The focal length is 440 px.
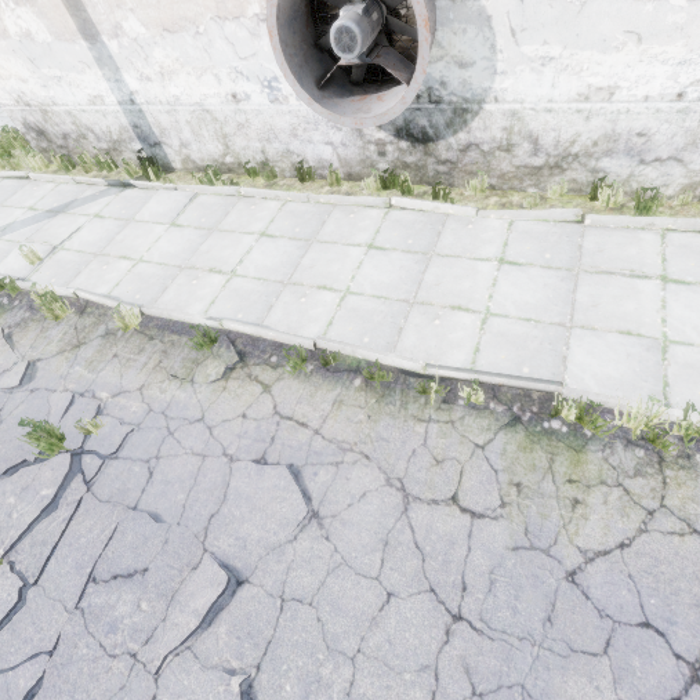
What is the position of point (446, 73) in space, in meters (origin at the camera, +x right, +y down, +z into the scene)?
(1.36, -3.86, 6.20)

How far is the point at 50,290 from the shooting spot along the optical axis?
7144mm

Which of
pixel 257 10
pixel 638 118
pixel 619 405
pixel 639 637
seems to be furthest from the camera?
pixel 257 10

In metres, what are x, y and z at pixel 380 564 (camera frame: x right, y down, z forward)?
(0.29, 2.01, 4.12)

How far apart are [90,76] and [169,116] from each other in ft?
5.34

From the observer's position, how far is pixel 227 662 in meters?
3.87

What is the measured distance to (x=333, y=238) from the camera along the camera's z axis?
23.9 ft

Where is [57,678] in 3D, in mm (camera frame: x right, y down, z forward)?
(-2631, 2959, 3988)

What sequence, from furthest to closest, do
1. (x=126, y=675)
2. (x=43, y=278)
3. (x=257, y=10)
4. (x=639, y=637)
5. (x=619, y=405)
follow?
(x=43, y=278) → (x=257, y=10) → (x=619, y=405) → (x=126, y=675) → (x=639, y=637)

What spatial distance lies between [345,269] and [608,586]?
497 centimetres

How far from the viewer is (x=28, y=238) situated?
8.95 m

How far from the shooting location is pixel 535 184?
696 centimetres

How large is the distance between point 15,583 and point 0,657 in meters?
0.65

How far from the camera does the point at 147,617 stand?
166 inches

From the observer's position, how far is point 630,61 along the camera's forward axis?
533cm

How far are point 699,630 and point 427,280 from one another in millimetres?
4596

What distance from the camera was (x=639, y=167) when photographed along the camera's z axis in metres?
6.20

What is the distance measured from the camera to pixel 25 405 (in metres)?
6.23

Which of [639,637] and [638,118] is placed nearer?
[639,637]

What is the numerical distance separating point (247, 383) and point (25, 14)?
26.5ft

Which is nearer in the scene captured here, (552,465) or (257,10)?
(552,465)

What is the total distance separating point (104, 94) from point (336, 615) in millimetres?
9957

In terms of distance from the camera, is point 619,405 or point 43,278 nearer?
point 619,405
